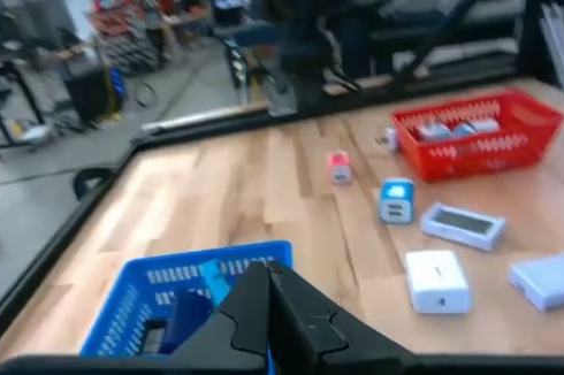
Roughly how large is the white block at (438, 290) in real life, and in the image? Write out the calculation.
True size ≈ 5.0 cm
Opposite edges: (438, 251), (438, 313)
Size in pixels = 313 − 251 = 62 px
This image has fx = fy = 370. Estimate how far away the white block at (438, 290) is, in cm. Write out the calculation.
Depth = focal length × true size / size in pixels = 370 × 5.0 / 62 = 29.8 cm
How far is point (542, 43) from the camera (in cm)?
59.0
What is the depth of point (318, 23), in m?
0.619
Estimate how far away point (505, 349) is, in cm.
25.3
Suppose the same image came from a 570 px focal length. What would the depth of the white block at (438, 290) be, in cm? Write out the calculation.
Depth = focal length × true size / size in pixels = 570 × 5.0 / 62 = 46.0 cm
